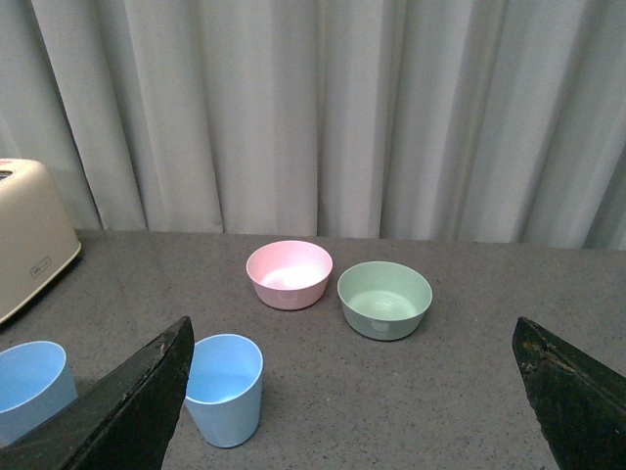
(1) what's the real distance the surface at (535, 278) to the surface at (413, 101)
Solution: 13.2 in or so.
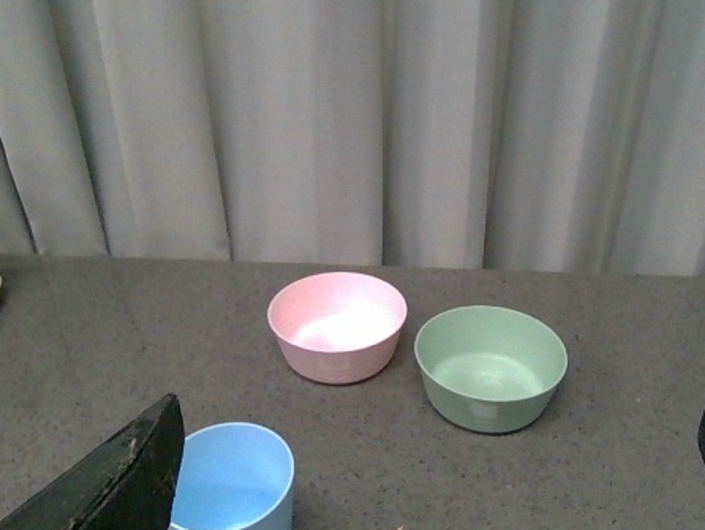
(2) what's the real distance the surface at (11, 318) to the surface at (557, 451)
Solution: 20.7 in or so.
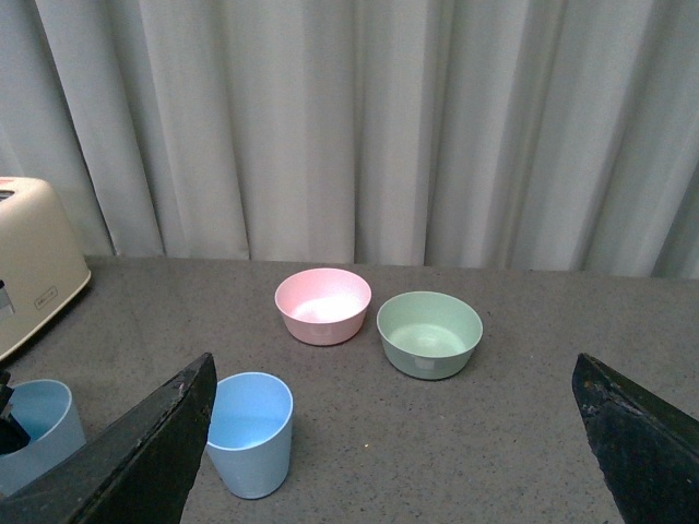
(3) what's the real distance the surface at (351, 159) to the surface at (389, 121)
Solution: 3.0 in or so.
